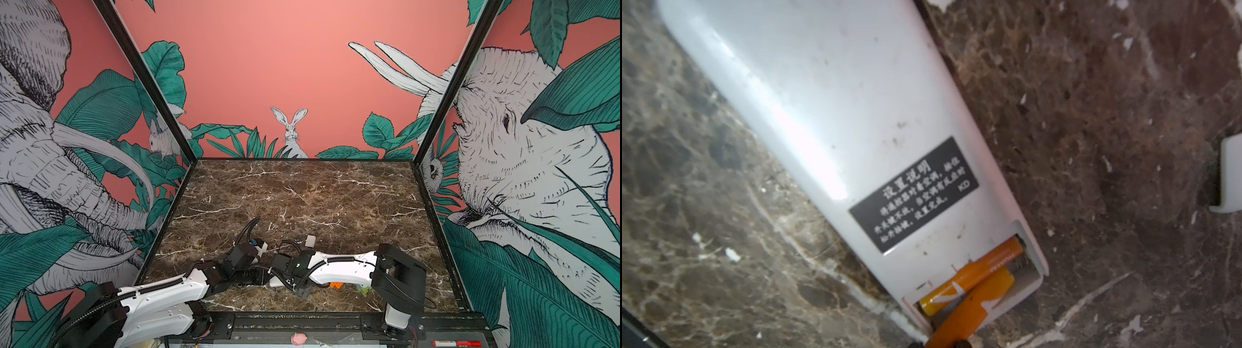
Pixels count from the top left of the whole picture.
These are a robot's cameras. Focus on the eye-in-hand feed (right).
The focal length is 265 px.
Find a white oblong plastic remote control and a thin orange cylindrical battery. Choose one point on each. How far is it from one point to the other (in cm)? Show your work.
White oblong plastic remote control: at (828, 104), depth ≈ 6.7 cm
Thin orange cylindrical battery: at (970, 307), depth ≈ 9.4 cm
Difference in the image plane ≈ 7.0 cm
Depth difference = 9.4 - 6.7 = 2.7 cm
Straight-line distance = sqrt(difference in the image plane^2 + depth difference^2) = sqrt(7.0^2 + 2.7^2) = 7.5 cm
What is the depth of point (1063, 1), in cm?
8.6
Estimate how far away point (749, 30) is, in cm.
6.0
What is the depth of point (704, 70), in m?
0.063
